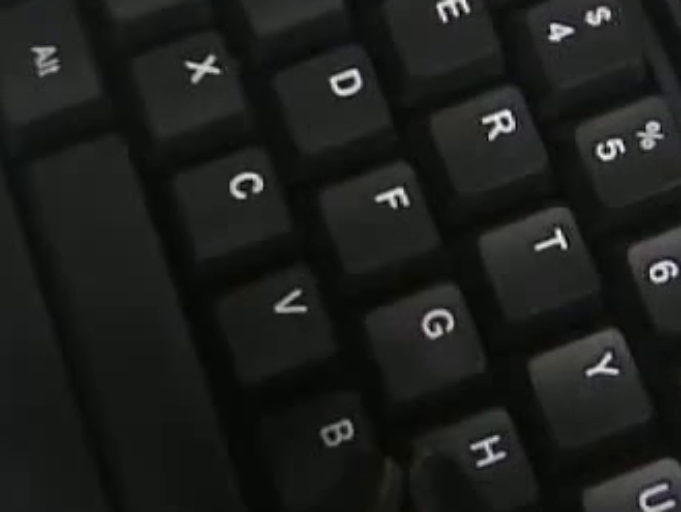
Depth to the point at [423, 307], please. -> The depth of the point at [423, 307] is 14.4 cm.
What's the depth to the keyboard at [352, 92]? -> In this image, the depth of the keyboard at [352, 92] is roughly 15.1 cm.
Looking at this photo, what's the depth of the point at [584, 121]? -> Seen from the camera, the point at [584, 121] lies at a depth of 14.8 cm.
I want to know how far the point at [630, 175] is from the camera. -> Looking through the camera, the point at [630, 175] is about 14.6 cm away.
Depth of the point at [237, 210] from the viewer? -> The point at [237, 210] lies at roughly 14.9 cm from the camera.
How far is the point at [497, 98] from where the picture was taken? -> The depth of the point at [497, 98] is 15.0 cm.
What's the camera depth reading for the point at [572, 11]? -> Looking through the camera, the point at [572, 11] is about 15.1 cm away.
